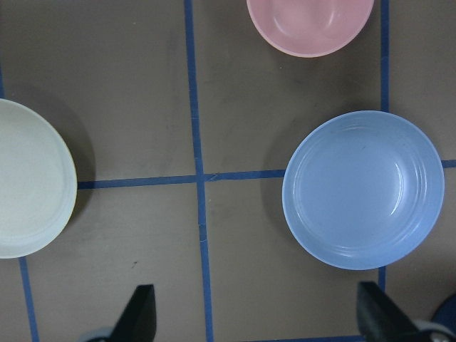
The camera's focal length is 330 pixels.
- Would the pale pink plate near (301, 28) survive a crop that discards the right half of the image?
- No.
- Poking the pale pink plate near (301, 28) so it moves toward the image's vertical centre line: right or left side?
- Right.
